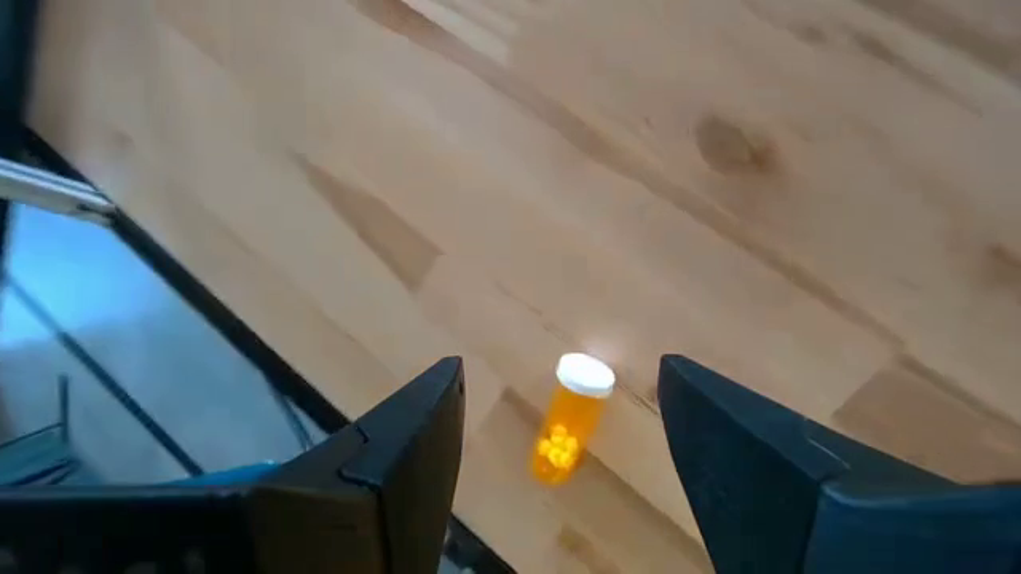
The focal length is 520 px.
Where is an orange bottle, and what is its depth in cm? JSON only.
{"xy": [568, 416], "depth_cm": 26.3}
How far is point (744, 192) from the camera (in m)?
0.213
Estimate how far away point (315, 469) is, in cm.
6.0
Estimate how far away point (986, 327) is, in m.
0.191
